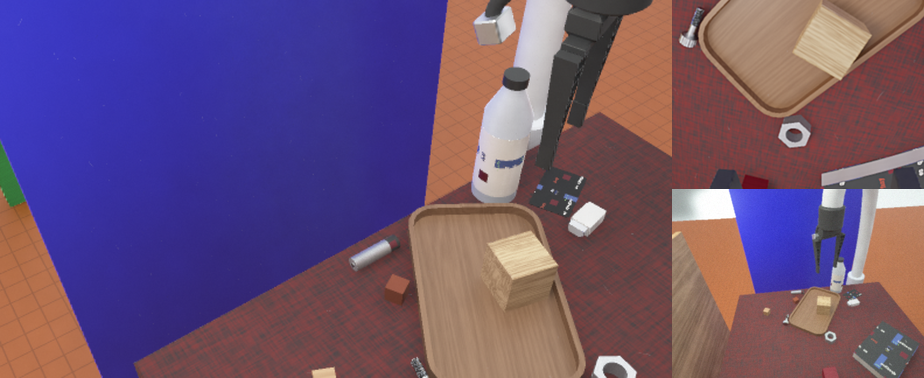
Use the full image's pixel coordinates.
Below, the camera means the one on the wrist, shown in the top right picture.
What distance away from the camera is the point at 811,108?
357 mm

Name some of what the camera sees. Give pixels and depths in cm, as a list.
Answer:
- block (831,39): 24.8 cm
- nut (791,137): 37.1 cm
- bolt (691,35): 31.1 cm

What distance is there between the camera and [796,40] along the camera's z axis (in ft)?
1.03

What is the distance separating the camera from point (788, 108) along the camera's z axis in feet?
1.16

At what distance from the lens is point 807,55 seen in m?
0.26

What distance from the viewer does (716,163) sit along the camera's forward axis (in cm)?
42.4
